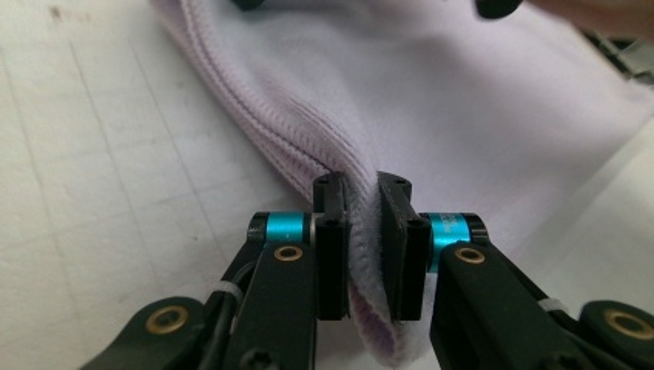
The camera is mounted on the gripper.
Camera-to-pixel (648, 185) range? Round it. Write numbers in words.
ten inches
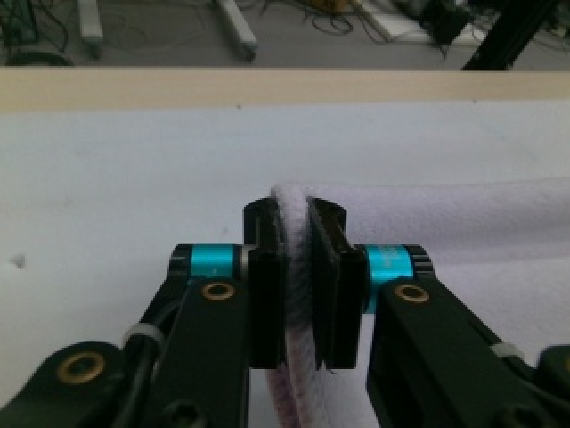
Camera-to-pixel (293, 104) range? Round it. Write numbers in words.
ten inches
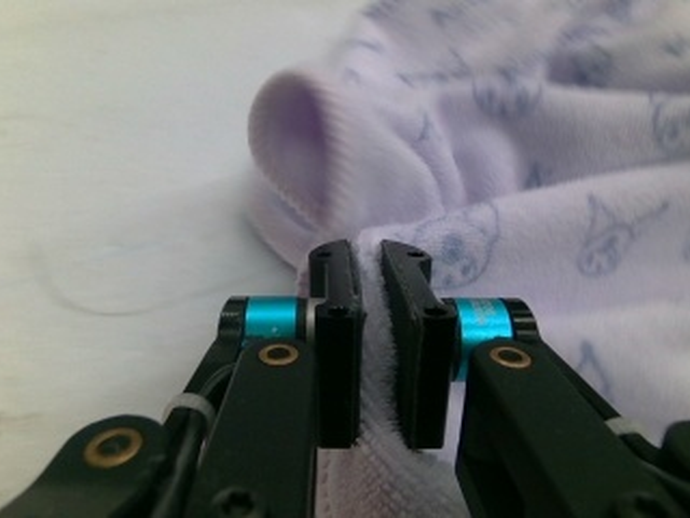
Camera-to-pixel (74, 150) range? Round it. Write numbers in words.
seven inches
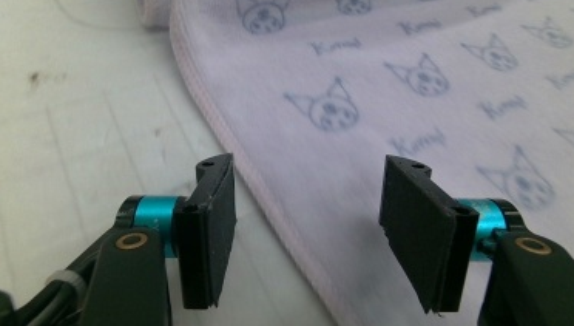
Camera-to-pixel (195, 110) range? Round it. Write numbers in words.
five inches
